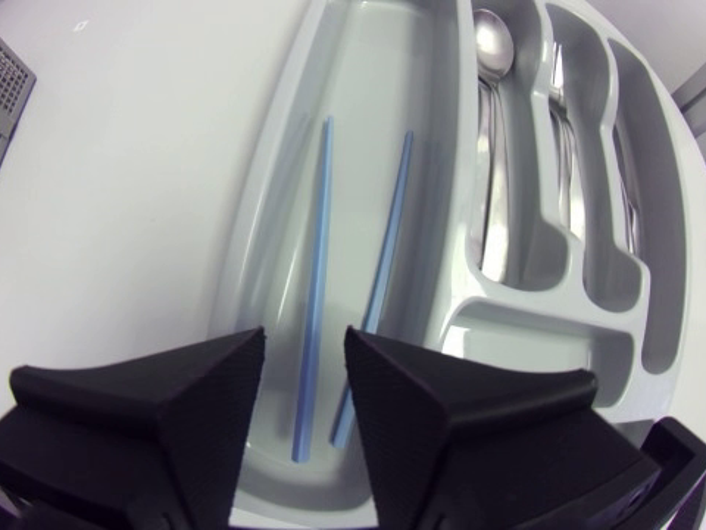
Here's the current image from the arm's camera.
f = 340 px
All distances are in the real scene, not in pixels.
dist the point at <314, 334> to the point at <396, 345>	8.6 cm
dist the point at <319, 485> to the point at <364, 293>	10.2 cm
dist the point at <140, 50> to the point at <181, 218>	16.8 cm
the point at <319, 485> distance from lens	14.1 cm
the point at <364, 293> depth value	16.8 cm
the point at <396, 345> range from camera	8.2 cm
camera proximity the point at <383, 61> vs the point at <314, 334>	the point at <314, 334>
